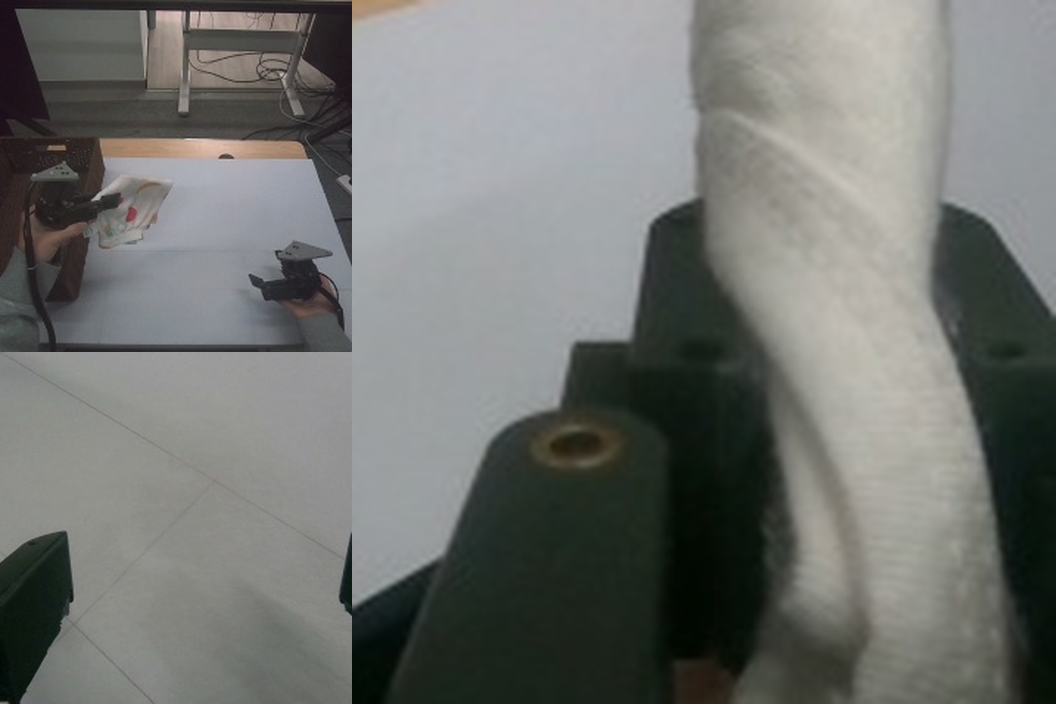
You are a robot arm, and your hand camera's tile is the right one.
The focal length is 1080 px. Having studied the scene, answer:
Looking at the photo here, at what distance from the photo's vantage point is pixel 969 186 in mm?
472

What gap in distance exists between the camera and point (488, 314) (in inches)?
14.39

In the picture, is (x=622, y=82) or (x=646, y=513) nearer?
(x=646, y=513)

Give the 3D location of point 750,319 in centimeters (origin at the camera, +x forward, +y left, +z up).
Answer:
(9.1, -0.4, 0.3)

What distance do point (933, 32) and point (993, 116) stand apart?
439 millimetres

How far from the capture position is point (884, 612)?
7.8cm

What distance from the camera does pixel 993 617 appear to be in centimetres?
8.0

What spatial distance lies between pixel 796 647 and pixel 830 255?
3.1 centimetres

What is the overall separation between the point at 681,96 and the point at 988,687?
1.351 ft

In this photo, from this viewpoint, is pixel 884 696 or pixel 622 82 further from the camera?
pixel 622 82

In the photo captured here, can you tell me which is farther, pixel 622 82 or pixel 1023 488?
pixel 622 82

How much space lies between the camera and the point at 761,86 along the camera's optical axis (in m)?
0.093

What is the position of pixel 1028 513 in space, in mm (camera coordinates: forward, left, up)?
(90, -28, -14)

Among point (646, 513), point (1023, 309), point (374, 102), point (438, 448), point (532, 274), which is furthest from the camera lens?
point (374, 102)

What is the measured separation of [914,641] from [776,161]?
0.041 meters

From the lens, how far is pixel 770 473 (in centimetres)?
9.0

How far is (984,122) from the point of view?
1.663 feet

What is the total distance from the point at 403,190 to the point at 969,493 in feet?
1.126

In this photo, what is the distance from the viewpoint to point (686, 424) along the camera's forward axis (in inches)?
3.47

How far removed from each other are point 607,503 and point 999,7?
22.44 inches

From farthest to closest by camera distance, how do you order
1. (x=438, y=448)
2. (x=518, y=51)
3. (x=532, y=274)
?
(x=518, y=51) > (x=532, y=274) > (x=438, y=448)

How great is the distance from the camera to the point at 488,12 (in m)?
0.474

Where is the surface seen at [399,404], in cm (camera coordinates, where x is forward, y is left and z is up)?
(33.4, 9.4, -1.6)
